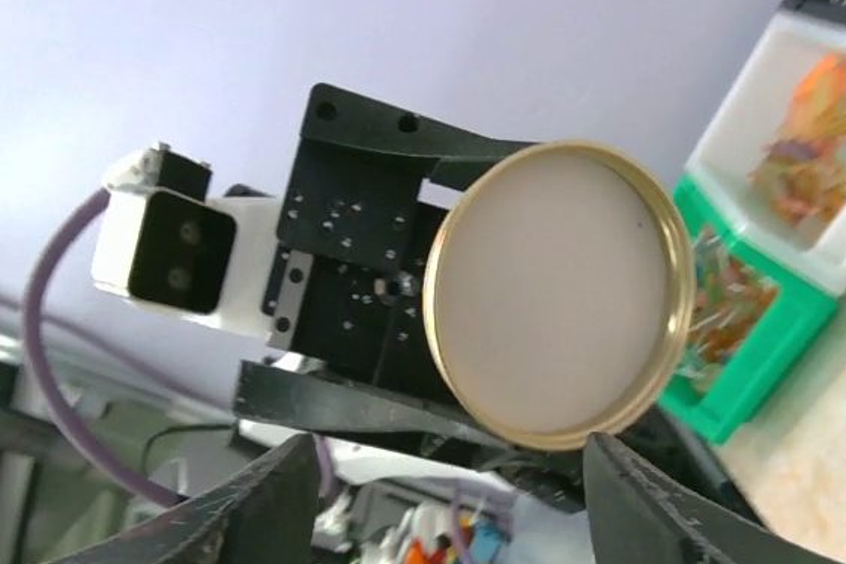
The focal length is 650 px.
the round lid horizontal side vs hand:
Right
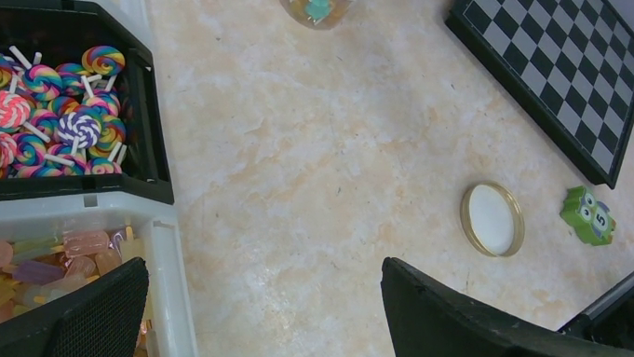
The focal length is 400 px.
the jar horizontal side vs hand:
Right
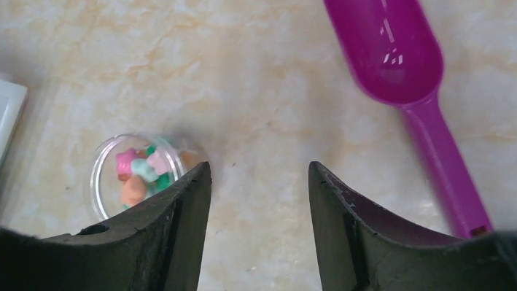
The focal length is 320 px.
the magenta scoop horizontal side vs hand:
Right
